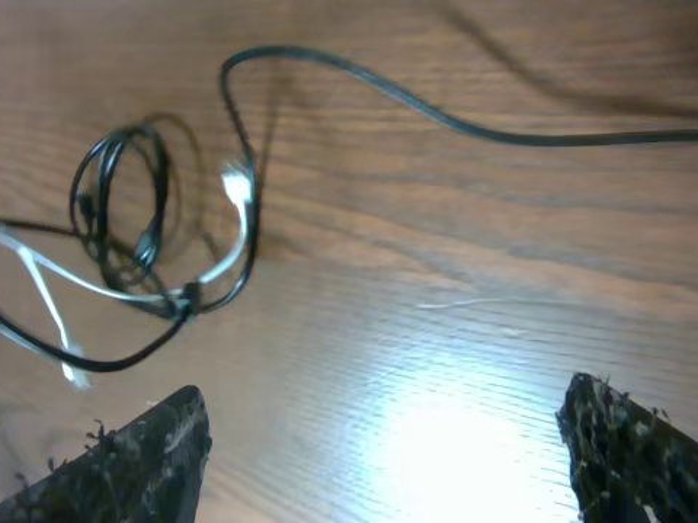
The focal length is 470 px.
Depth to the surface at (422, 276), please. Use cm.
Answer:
Roughly 25.1cm from the viewpoint.
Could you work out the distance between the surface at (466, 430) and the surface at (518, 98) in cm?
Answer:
I'd say 17.0cm.
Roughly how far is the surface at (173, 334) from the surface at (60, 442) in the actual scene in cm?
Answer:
~18.8cm
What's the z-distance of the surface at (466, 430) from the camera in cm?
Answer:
Around 24.4cm.
